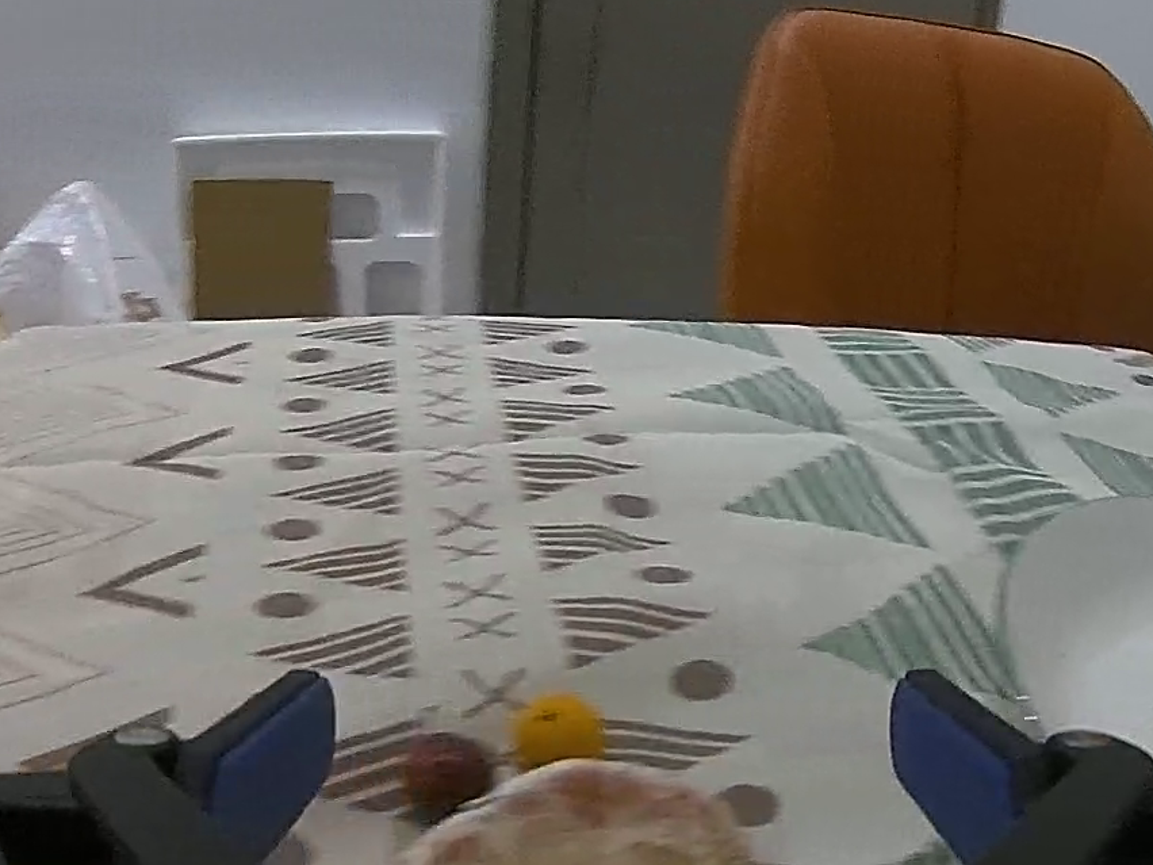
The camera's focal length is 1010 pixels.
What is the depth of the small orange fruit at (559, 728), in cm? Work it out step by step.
Real size: about 2.6 cm
Opposite edges: (511, 737), (604, 721)
Apparent size = sqrt((604 - 511)^2 + (737 - 721)^2) = 94 px
Depth = focal length * real size / apparent size = 1010 * 2.6 / 94 = 27.9 cm
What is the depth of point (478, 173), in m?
1.685
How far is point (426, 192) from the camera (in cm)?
167.6
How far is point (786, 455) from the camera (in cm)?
42.7
